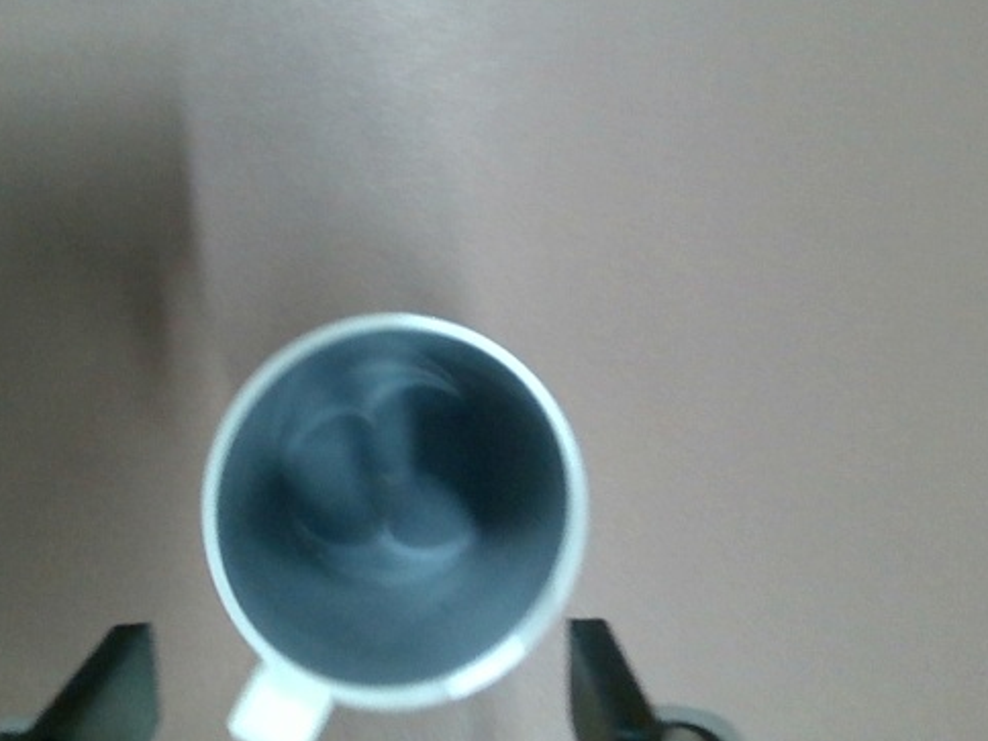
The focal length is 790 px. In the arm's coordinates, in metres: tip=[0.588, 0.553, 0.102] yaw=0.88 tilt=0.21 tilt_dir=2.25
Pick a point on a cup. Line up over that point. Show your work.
Cup: at (394, 492)
Going straight down, the gripper lands at: (367, 575)
Offset right in the picture ~ 0.009 m
Offset up in the picture ~ 0.023 m
Picture right, in the arm's axes = (cos(yaw), sin(yaw)) = (cos(0.88), sin(0.88)) = (0.637, 0.771)
Picture up, in the arm's axes = (-sin(yaw), cos(yaw)) = (-0.771, 0.637)
Move = offset right * picture right + offset up * picture up = 0.009 * (0.637, 0.771) + 0.023 * (-0.771, 0.637) = (-0.012, 0.022) m
Target = tip + move = (0.588, 0.553) + (-0.012, 0.022) = (0.576, 0.575) m
Distance to move = sqrt((-0.012)**2 + 0.022**2) = 0.025 m
Lined up before the move (within 0.02 m)? 0.025 >= 0.02, so no
